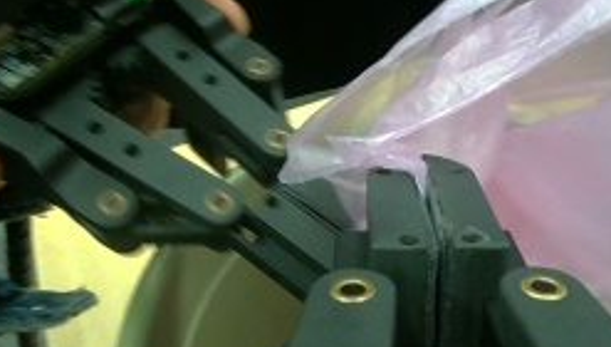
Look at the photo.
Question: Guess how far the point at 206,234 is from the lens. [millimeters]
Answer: 136 mm

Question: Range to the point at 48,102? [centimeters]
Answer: 12.8 cm

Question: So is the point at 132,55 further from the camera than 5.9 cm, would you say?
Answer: Yep

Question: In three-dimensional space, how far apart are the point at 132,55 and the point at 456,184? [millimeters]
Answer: 90 mm

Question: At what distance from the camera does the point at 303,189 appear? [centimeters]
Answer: 14.5 cm

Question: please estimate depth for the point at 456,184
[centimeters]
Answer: 9.3 cm

